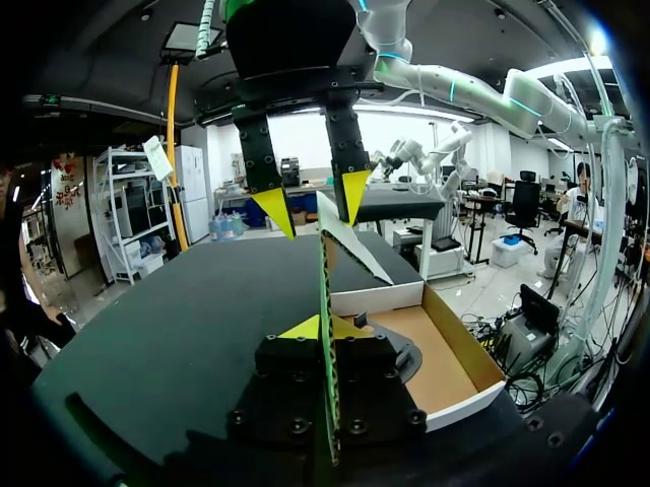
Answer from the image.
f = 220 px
The point at 246,154: less than 0.057 m from camera?
a: Yes b: No
b
The point at 223,235: less than 7 m from camera?
a: No b: Yes
b
Do you think the point at 284,310 or the point at 219,189 is closer to the camera?
a: the point at 219,189 b: the point at 284,310
b
Report the depth value at the point at 144,193.
a: 2.3 m b: 1.6 m
a
